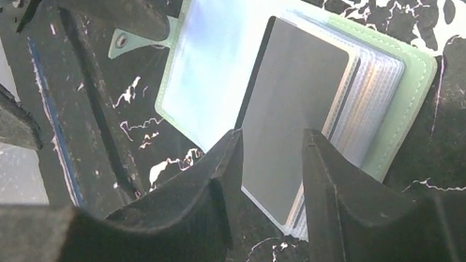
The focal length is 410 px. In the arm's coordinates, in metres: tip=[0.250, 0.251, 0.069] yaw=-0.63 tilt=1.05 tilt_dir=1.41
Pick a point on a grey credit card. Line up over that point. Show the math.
Grey credit card: at (302, 66)
Where the gripper would land: (345, 125)
Offset right in the image ≈ -0.008 m
Offset up in the image ≈ 0.028 m
Image right, in the arm's axes = (cos(yaw), sin(yaw)) = (cos(-0.63), sin(-0.63)) = (0.808, -0.589)
Image up, in the arm's axes = (-sin(yaw), cos(yaw)) = (0.589, 0.808)
Move = offset right · image right + offset up · image up = -0.008 · (0.808, -0.589) + 0.028 · (0.589, 0.808) = (0.010, 0.027) m
Goal = tip + move = (0.250, 0.251) + (0.010, 0.027) = (0.260, 0.278) m
Distance to move = √(0.010² + 0.027²) = 0.029 m
Lined up before moving (within 0.02 m)? 0.029 ≥ 0.02, so no
